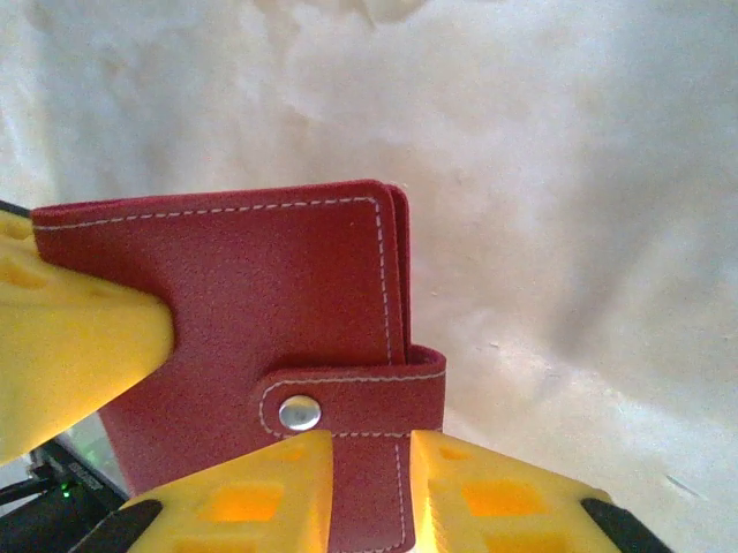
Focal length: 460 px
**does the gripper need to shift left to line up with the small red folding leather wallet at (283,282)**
Yep.

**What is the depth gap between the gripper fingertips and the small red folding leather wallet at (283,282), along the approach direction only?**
2.0 centimetres.

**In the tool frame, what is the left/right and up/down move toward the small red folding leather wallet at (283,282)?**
Left by 1.9 centimetres; up by 2.9 centimetres.

